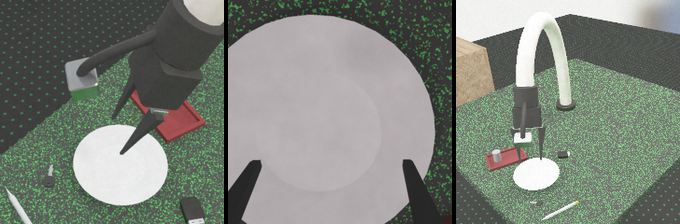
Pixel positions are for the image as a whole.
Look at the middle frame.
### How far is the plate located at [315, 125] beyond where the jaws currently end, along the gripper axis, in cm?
approximately 6.1cm

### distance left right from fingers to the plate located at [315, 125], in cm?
left by 1.7cm

